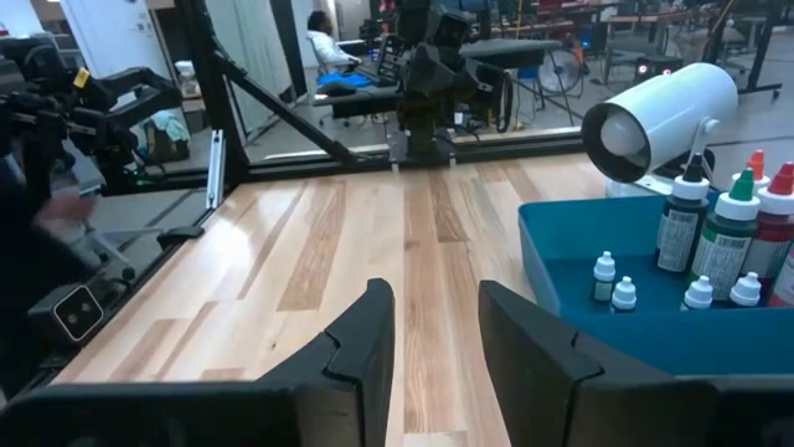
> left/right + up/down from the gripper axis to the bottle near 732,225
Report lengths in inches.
10.5 right and 2.3 down
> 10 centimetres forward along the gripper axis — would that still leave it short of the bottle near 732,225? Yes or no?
Yes.
